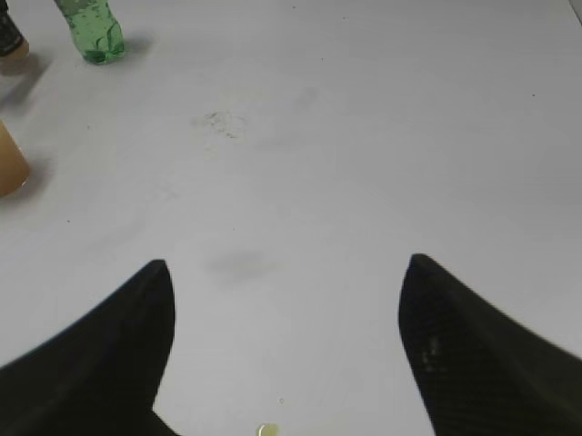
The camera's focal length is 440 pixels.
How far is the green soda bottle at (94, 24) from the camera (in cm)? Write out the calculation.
Actual size ≈ 5.4 cm
Opposite edges: (72, 35), (114, 16)
Size in pixels = √((114 − 72)² + (35 − 16)²) = 46 px
Depth = focal length × actual size / size in pixels = 440 × 5.4 / 46 = 51.7 cm
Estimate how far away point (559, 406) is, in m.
0.060
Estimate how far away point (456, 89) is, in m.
0.494
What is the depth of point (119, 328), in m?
0.083
